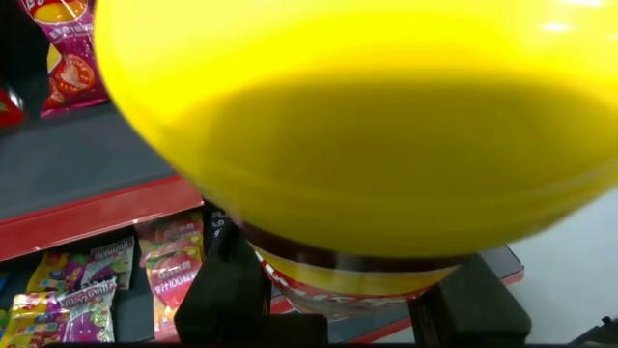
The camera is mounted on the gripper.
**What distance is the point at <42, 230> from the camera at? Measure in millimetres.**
Approximately 304 mm

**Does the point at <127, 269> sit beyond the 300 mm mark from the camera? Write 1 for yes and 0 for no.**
1

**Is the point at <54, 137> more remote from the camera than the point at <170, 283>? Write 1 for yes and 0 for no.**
0

